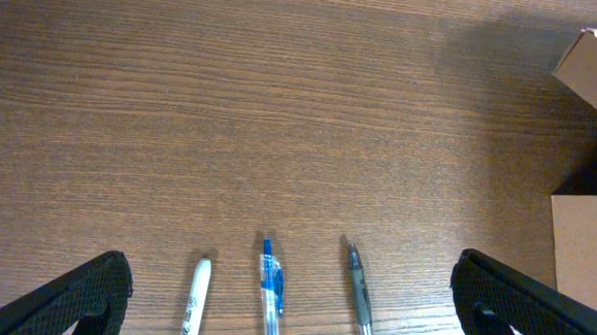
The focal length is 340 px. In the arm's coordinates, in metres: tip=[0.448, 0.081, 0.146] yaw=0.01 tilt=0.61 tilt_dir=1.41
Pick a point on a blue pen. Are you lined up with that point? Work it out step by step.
Blue pen: pixel (269, 264)
Where the gripper would land, going straight down: (269, 225)
Offset right in the image ≈ 0.000 m
Offset up in the image ≈ -0.026 m
Image right, in the arm's axes = (cos(yaw), sin(yaw)) = (cos(0.01), sin(0.01)) = (1.000, 0.010)
Image up, in the arm's axes = (-sin(yaw), cos(yaw)) = (-0.010, 1.000)
Move = offset right × image right + offset up × image up = 0.000 × (1.000, 0.010) + (-0.026) × (-0.010, 1.000) = (0.000, -0.026) m
Target = tip + move = (0.448, 0.081) + (0.000, -0.026) = (0.448, 0.055) m
Length of the move = √(0.000² + (-0.026)²) = 0.026 m
Lined up (within 0.02 m)? 0.026 ≥ 0.02, so no
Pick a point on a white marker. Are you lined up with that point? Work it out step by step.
White marker: pixel (203, 269)
Where the gripper would land, going straight down: (269, 225)
Offset right in the image ≈ -0.045 m
Offset up in the image ≈ -0.030 m
Image right, in the arm's axes = (cos(yaw), sin(yaw)) = (cos(0.01), sin(0.01)) = (1.000, 0.010)
Image up, in the arm's axes = (-sin(yaw), cos(yaw)) = (-0.010, 1.000)
Move = offset right × image right + offset up × image up = -0.045 × (1.000, 0.010) + (-0.030) × (-0.010, 1.000) = (-0.045, -0.030) m
Target = tip + move = (0.448, 0.081) + (-0.045, -0.030) = (0.403, 0.051) m
Length of the move = √((-0.045)² + (-0.030)²) = 0.054 m
Lined up (within 0.02 m)? 0.054 ≥ 0.02, so no
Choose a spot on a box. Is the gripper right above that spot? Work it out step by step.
Box: pixel (590, 197)
Where the gripper would land, going straight down: (269, 225)
Offset right in the image ≈ 0.239 m
Offset up in the image ≈ 0.024 m
Image right, in the arm's axes = (cos(yaw), sin(yaw)) = (cos(0.01), sin(0.01)) = (1.000, 0.010)
Image up, in the arm's axes = (-sin(yaw), cos(yaw)) = (-0.010, 1.000)
Move = offset right × image right + offset up × image up = 0.239 × (1.000, 0.010) + 0.024 × (-0.010, 1.000) = (0.239, 0.026) m
Target = tip + move = (0.448, 0.081) + (0.239, 0.026) = (0.687, 0.107) m
Length of the move = √(0.239² + 0.026²) = 0.240 m
Lined up (within 0.02 m)? 0.240 ≥ 0.02, so no
